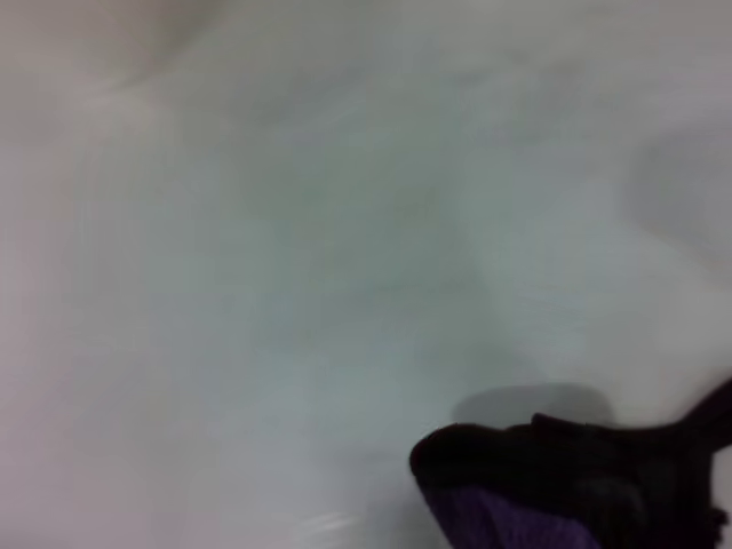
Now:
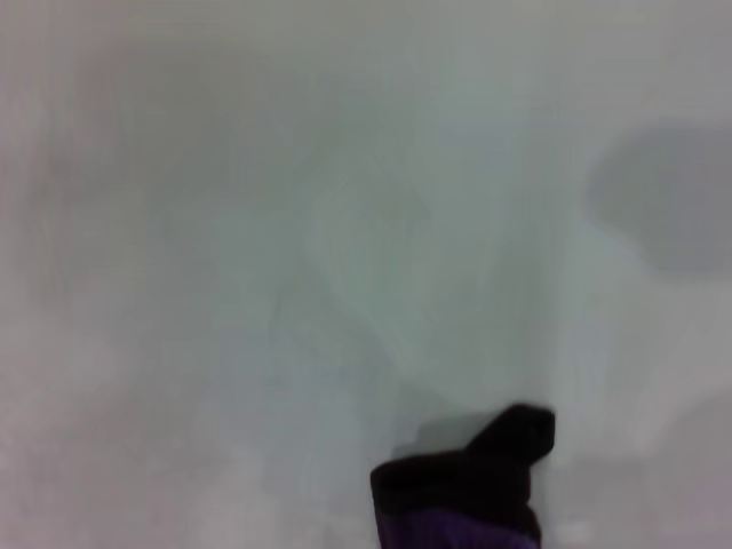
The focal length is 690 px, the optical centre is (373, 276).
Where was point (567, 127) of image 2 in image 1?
out of view
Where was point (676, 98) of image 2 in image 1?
out of view
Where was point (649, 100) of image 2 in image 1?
out of view
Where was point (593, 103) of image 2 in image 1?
out of view
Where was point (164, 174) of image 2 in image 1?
out of view
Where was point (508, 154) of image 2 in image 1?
out of view
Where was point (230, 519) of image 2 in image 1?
out of view
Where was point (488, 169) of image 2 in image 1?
out of view
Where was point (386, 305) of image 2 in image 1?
out of view
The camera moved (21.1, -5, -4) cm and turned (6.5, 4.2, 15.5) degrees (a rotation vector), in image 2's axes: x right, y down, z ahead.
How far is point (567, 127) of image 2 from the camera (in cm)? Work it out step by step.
Same point in image 1: out of view, so can't triangulate
Estimated depth ≈ 26.7 cm
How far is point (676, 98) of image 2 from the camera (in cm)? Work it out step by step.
Same point in image 1: out of view, so can't triangulate
Estimated depth ≈ 26.5 cm
